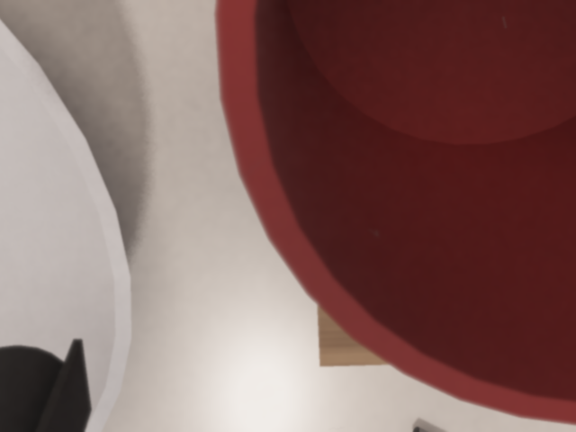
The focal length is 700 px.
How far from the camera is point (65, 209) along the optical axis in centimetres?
12.6

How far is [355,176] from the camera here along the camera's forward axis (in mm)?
96

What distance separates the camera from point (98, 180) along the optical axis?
11.7 centimetres

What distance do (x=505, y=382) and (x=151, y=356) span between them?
0.109 m

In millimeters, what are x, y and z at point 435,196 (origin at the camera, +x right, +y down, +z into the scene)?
(23, -3, 109)

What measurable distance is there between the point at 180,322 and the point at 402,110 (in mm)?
70

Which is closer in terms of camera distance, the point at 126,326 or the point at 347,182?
the point at 347,182

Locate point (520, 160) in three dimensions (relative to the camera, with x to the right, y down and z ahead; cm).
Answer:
(4.1, -1.0, 12.4)

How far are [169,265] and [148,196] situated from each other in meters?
0.017

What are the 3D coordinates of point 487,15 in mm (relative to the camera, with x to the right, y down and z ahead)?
(35, -35, 122)

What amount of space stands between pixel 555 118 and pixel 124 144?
83 millimetres

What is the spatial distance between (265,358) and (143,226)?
43 mm

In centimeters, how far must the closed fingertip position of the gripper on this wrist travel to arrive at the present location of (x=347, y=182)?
2.7

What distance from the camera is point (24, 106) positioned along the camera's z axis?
114mm

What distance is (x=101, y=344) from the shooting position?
135 millimetres

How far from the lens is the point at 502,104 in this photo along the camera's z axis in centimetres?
13.0

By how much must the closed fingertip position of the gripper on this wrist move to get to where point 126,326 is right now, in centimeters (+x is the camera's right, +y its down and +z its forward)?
(-4.2, -0.1, 3.4)

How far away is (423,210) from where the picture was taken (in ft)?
0.336

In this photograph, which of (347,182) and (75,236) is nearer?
(347,182)

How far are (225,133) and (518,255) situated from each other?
6.4cm

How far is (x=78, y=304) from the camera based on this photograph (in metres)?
0.136

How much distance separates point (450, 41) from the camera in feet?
0.408
